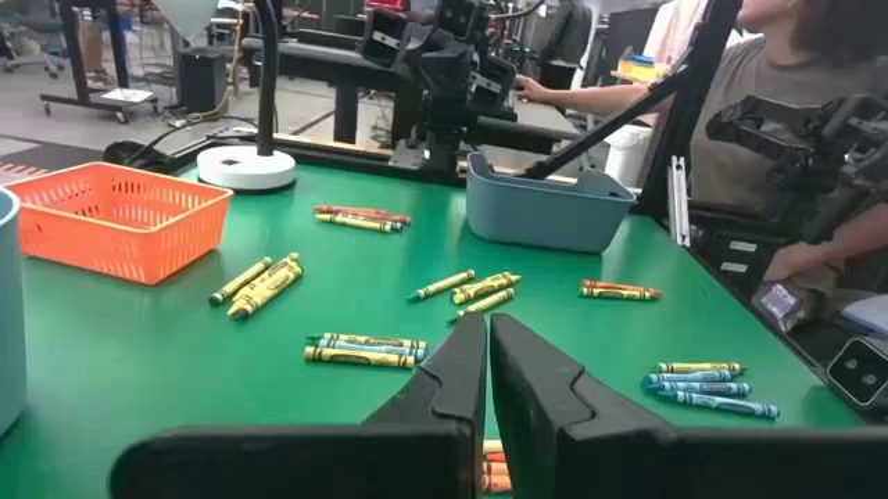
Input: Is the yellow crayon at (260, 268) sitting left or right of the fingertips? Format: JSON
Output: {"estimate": "left"}
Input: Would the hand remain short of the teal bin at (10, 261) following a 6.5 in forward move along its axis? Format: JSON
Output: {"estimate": false}
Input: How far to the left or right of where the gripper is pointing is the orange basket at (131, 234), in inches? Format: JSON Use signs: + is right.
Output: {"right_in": -10.0}
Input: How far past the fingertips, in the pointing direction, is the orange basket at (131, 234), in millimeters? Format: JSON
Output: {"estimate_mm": 228}
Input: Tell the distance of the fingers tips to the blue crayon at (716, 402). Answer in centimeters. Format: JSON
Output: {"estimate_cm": 31.6}
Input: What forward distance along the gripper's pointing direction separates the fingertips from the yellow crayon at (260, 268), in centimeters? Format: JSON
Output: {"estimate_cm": 28.4}
